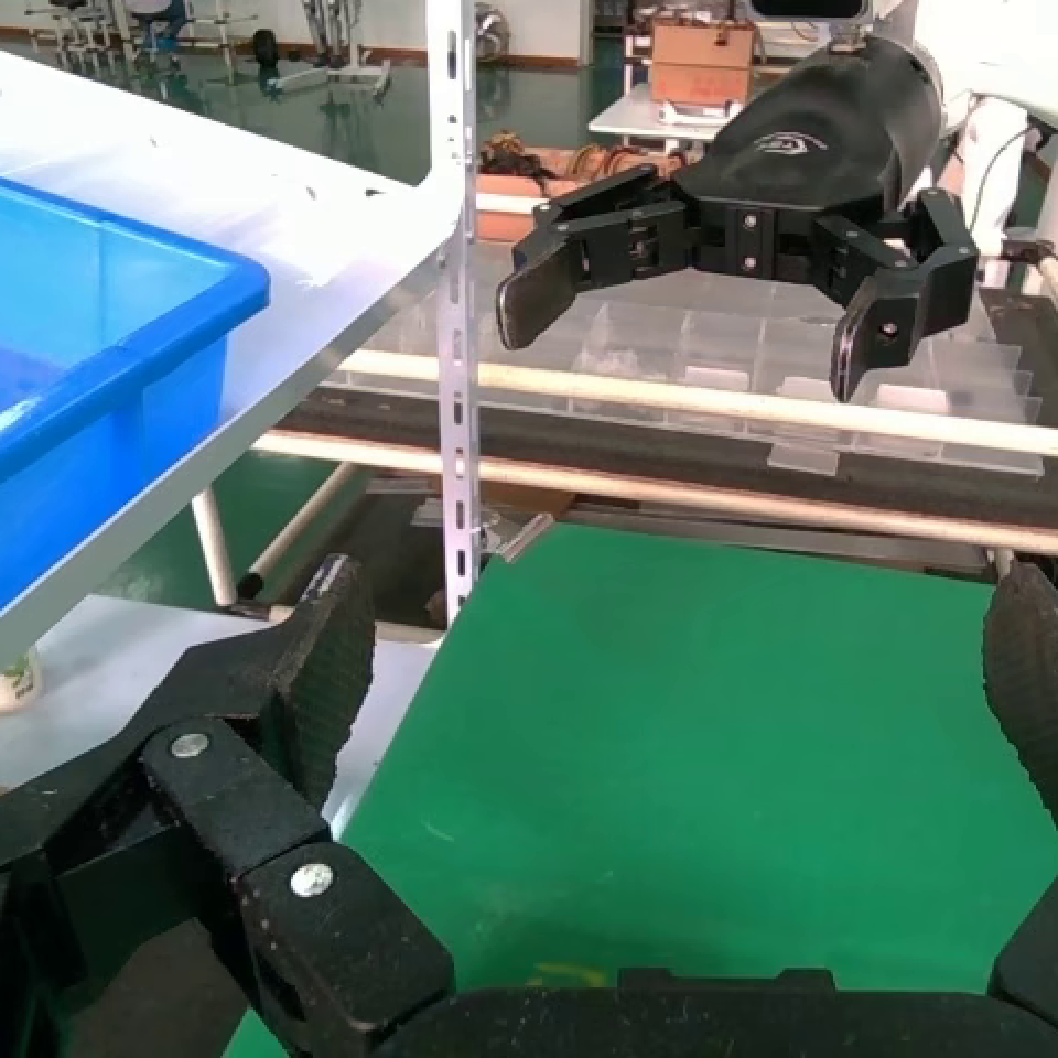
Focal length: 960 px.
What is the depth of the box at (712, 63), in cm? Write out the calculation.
Actual span ≈ 29.4 cm
Edge pixels: (653, 63), (752, 63)
Apparent span = 752 - 653 = 99 px
Distance = focal length · actual span / apparent span = 960 · 29.4 / 99 = 285.1 cm
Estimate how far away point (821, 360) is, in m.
1.022
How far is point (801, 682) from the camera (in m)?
0.647
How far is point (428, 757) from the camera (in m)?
0.573
